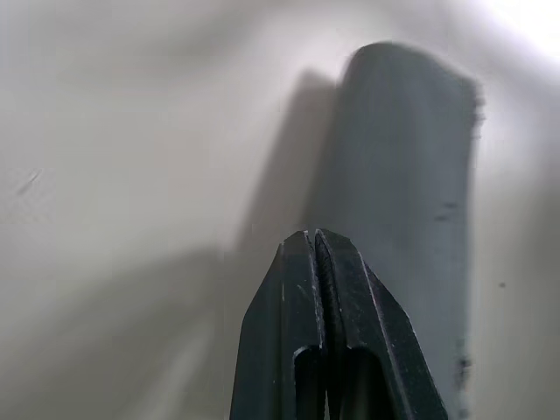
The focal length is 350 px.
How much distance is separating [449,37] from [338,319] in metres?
0.225

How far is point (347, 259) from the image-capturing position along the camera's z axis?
0.246 ft

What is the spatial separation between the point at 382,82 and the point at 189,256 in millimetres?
101

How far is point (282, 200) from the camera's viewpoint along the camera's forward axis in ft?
0.444

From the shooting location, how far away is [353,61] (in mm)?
145

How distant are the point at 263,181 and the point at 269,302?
2.90 inches

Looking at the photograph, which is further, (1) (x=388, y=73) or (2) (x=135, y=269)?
(1) (x=388, y=73)

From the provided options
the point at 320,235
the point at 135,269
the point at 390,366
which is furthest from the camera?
the point at 135,269

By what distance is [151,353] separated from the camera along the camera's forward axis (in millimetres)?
102

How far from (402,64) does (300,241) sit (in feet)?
0.335

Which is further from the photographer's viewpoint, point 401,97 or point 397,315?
point 401,97

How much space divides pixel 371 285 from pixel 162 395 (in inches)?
2.82

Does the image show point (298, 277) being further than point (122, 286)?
No

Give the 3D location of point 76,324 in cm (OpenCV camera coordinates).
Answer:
(-5.9, 3.2, 9.9)

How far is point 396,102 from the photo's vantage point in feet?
0.460

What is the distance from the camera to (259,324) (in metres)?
0.064

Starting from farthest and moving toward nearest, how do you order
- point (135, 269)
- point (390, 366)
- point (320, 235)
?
point (135, 269), point (320, 235), point (390, 366)

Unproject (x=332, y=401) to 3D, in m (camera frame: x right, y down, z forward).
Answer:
(0.010, 0.035, 0.064)

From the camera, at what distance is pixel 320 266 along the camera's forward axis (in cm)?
7.8

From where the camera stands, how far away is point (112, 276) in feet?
0.346

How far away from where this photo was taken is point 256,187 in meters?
0.134

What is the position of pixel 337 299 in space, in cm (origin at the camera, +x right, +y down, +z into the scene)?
(1.1, 1.6, 6.5)
